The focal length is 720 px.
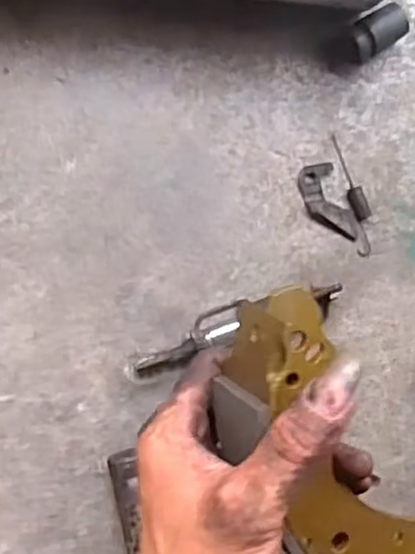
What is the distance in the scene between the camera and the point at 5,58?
1.383 ft

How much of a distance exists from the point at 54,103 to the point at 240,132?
11.1cm

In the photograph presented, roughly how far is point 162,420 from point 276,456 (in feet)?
0.193

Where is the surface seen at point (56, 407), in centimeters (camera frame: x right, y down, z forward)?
(-8.8, 7.6, 42.1)

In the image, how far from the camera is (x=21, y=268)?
0.421 metres

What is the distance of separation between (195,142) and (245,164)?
0.110 ft

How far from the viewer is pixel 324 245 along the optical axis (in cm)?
44.8

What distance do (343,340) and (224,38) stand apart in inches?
7.85

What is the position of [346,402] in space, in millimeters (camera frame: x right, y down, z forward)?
(52, 47, 268)

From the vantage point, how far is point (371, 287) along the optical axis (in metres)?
0.450

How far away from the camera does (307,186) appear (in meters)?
0.443

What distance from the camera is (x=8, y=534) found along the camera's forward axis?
0.415 metres

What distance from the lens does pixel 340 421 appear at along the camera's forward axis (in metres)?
0.268

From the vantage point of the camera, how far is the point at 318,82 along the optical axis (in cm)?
45.1

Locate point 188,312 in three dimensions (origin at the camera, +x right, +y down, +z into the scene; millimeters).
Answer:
(-11, 21, 434)

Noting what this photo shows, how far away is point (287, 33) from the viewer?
45.0cm

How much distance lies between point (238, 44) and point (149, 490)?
10.99 inches

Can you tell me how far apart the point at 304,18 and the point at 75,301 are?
0.223 meters
